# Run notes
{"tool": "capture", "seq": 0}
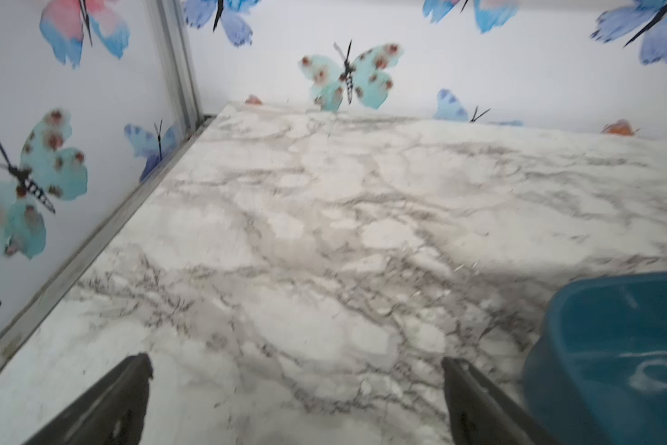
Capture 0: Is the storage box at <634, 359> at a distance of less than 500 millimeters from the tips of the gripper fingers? yes
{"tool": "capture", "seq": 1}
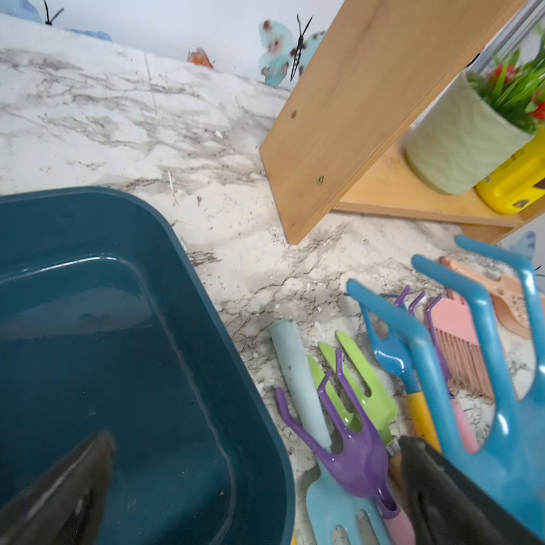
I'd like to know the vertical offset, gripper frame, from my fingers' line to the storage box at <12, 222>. 29 millimeters up
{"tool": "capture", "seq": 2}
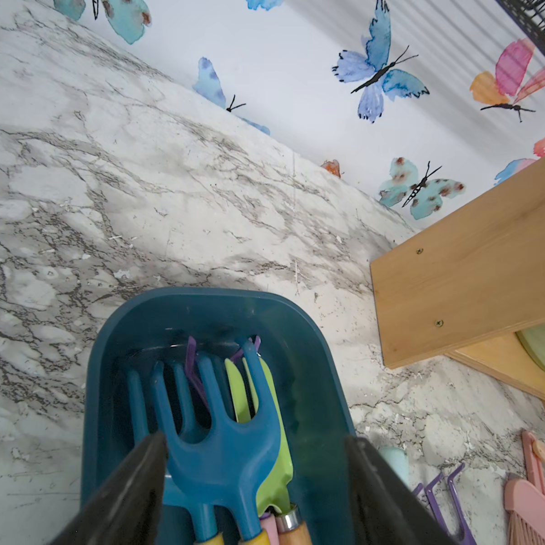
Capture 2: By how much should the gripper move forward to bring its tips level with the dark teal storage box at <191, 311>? about 120 millimeters
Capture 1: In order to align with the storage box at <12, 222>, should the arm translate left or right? left
